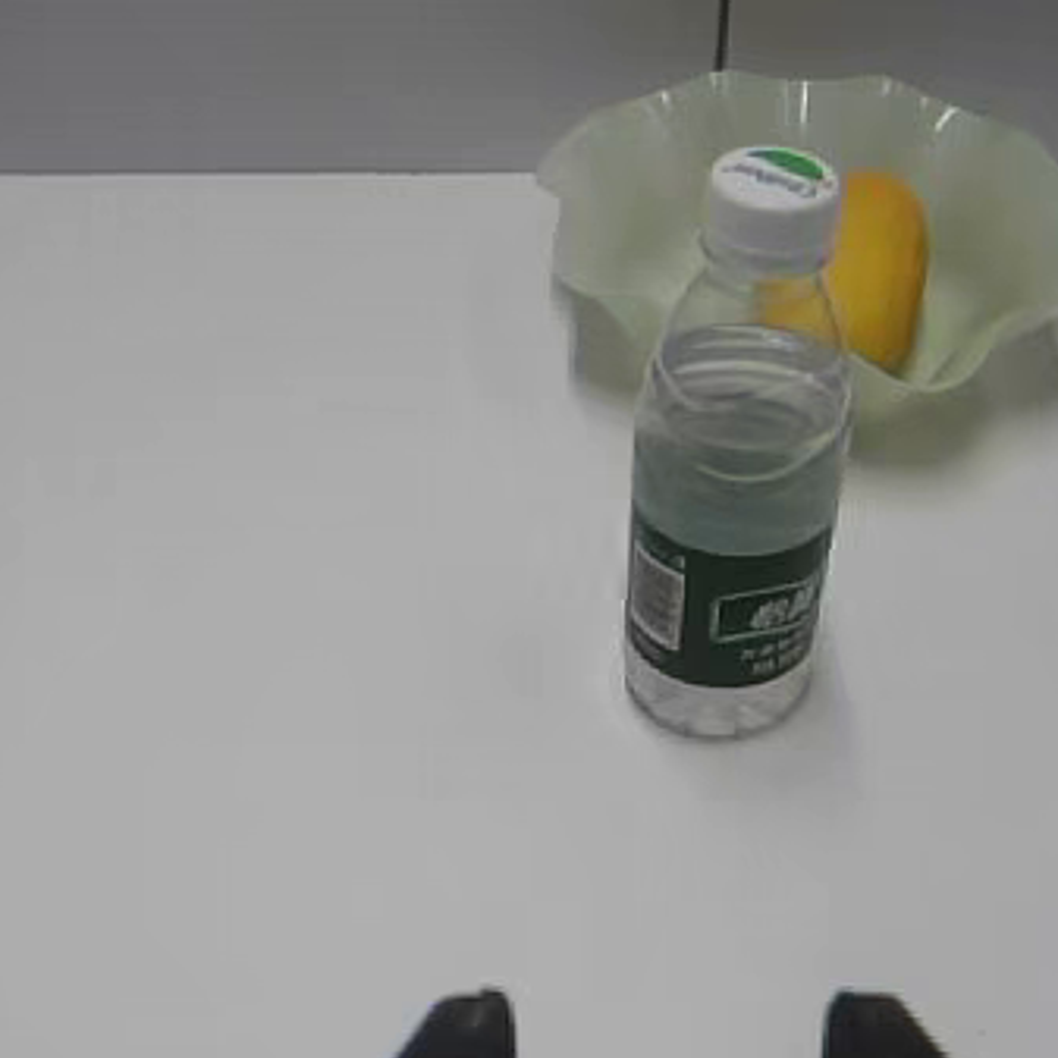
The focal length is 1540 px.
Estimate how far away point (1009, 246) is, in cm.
60.7
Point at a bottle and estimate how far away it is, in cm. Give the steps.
Pixel: (742, 419)
Endpoints: (635, 432), (844, 453)
Apparent span = sqrt((844 - 635)^2 + (453 - 432)^2) = 210 px
Actual span ≈ 5.5 cm
Distance = focal length * actual span / apparent span = 1540 * 5.5 / 210 = 40.3 cm
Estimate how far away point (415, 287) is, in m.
0.631
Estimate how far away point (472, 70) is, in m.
0.663
